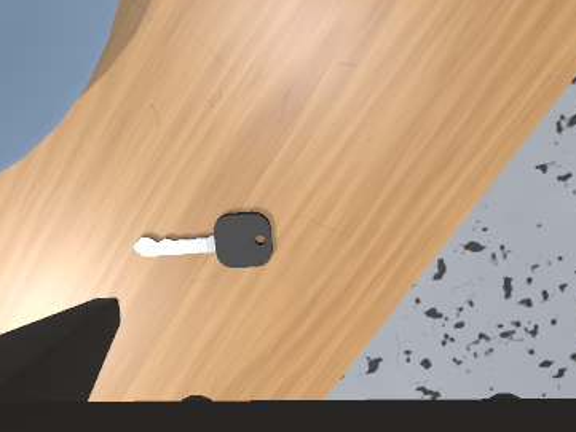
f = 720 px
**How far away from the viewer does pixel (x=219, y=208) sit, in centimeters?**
27.9

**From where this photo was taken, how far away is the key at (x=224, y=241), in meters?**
0.281

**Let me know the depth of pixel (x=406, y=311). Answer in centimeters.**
29.1

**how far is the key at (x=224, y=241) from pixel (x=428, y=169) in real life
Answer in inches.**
3.3

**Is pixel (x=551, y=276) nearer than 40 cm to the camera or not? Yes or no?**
yes

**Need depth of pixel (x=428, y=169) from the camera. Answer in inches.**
10.6

